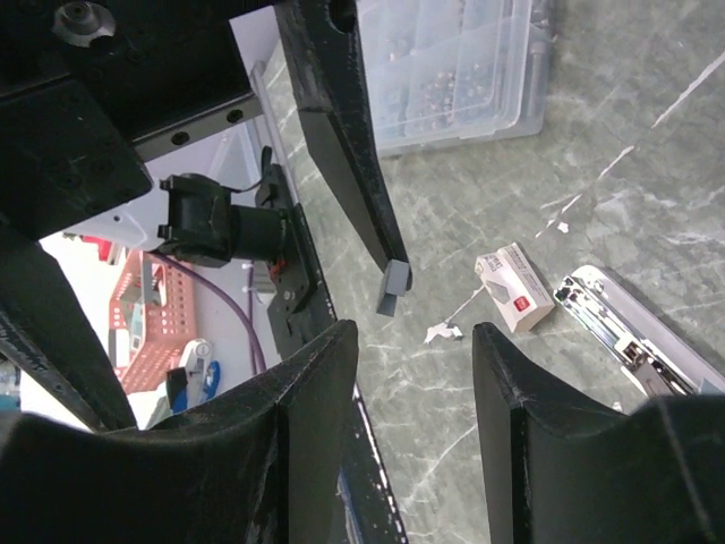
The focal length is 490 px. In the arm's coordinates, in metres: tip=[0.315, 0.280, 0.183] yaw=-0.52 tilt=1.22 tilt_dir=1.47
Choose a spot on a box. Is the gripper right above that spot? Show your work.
Box: at (515, 289)
Spot straight below the gripper: (639, 339)
Gap right in the image ~ -0.081 m
Gap up in the image ~ 0.033 m
Image right, in the arm's axes = (cos(yaw), sin(yaw)) = (cos(-0.52), sin(-0.52)) = (0.868, -0.497)
Image up, in the arm's axes = (-sin(yaw), cos(yaw)) = (0.497, 0.868)
Move = gap right * image right + gap up * image up = -0.081 * (0.868, -0.497) + 0.033 * (0.497, 0.868) = (-0.054, 0.069) m
Target = tip + move = (0.315, 0.280) + (-0.054, 0.069) = (0.261, 0.349) m
Distance to move = sqrt((-0.054)**2 + 0.069**2) = 0.088 m
Lined up (within 0.02 m)? 0.088 >= 0.02, so no
